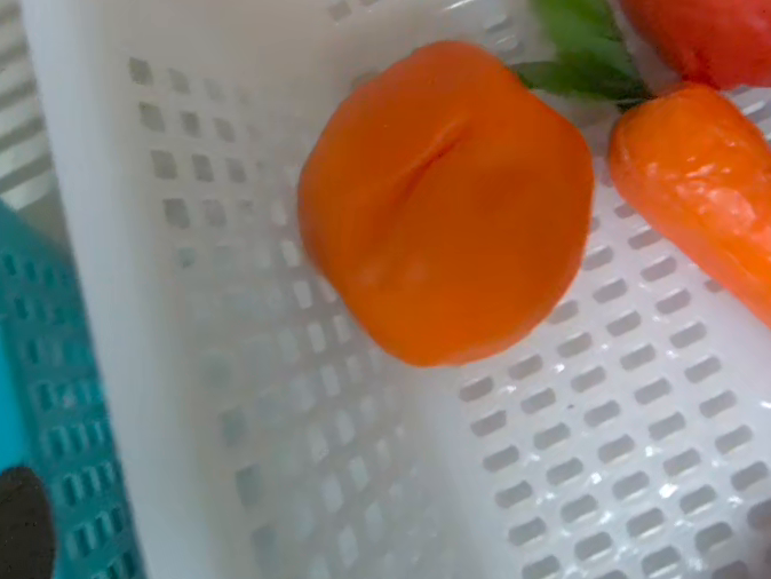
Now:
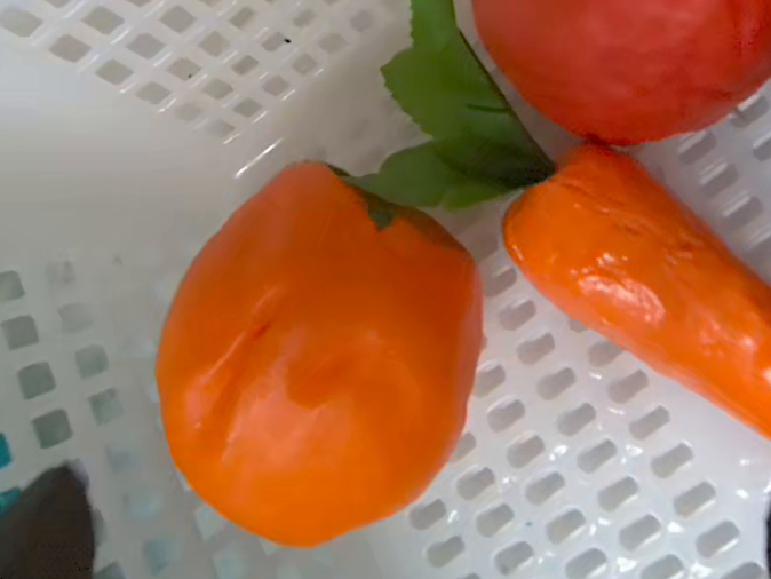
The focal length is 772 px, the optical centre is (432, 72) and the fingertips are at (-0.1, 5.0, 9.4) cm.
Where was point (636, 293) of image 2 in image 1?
[730, 199]
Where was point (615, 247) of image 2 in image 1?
[718, 160]
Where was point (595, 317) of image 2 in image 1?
[682, 221]
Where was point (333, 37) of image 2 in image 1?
out of view
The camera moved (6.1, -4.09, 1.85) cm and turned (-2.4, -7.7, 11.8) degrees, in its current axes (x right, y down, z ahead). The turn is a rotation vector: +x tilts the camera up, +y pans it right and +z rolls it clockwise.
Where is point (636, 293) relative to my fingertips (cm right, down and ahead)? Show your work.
Match in image 1: (730, 199)
Lens distortion: small
Without the rotation = (730, 199) rotated by (2.4, 7.7, -11.8) degrees = (872, 95)
Parallax in x = 872 - 636 = 236 px
Pixels from centre = 872 - 432 = 440 px
Depth = (focal length · move right - pixels from centre · move ahead) / parallax = (772 · 6.1 - 440 · 1.85) / 236 = (4709.2 - 814) / 236 = 3895.2 / 236 = 16.5 cm
Right of the camera ≈ 4.4 cm
Down from the camera ≈ 4.4 cm
Offset = (right, down, depth) - fingertips = (4.4, 4.4, 16.5) - (-0.1, 5.0, 9.4) = (4.5, -0.6, 7.1) cm
Is that point where the fingertips would close? no
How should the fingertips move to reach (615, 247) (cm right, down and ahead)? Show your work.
Match in image 1: (718, 160)
Lens distortion: small
Without the rotation = (718, 160) rotated by (2.4, 7.7, -11.8) degrees = (851, 57)
Parallax in x = 851 - 615 = 236 px
Pixels from centre = 851 - 432 = 419 px
Depth = (focal length · move right - pixels from centre · move ahead) / parallax = (772 · 6.1 - 419 · 1.85) / 236 = (4709.2 - 775.15) / 236 = 3934.05 / 236 = 16.7 cm
Right of the camera ≈ 4.0 cm
Down from the camera ≈ 3.6 cm
Offset = (right, down, depth) - fingertips = (4.0, 3.6, 16.7) - (-0.1, 5.0, 9.4) = (4.1, -1.4, 7.3) cm
Is that point where the fingertips would close? no
